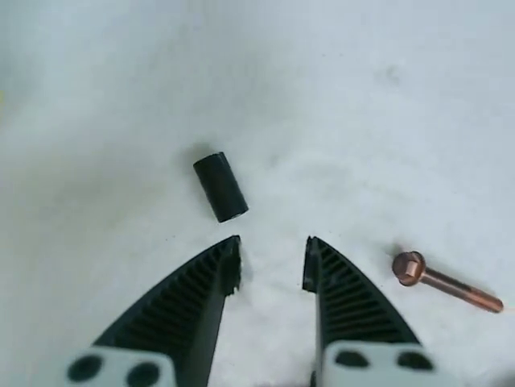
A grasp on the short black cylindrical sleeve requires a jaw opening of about 1.7 centimetres.
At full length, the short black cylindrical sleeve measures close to 3.3 centimetres.
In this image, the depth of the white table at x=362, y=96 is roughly 20.7 centimetres.
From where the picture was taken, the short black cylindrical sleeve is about 18.1 centimetres away.
